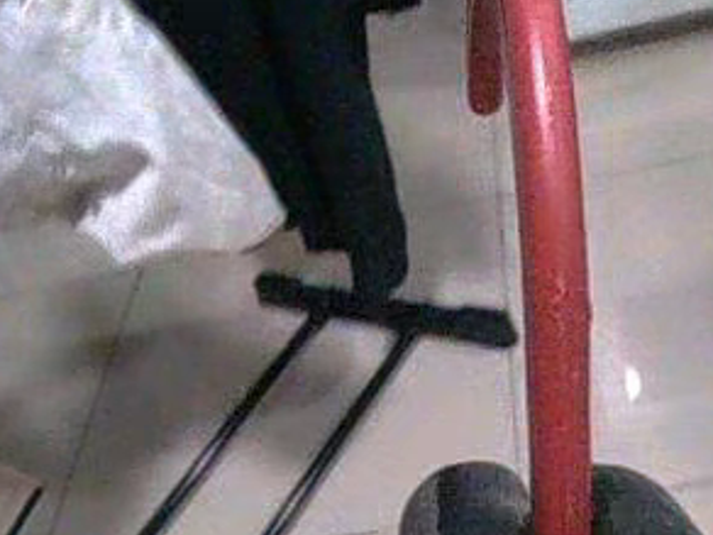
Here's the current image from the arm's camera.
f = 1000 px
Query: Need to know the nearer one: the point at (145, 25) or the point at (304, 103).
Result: the point at (145, 25)
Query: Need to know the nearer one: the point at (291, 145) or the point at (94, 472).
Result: the point at (291, 145)
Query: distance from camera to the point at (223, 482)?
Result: 107.9 centimetres
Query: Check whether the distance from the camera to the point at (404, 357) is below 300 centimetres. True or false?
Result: true
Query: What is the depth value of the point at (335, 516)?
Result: 99.7 centimetres
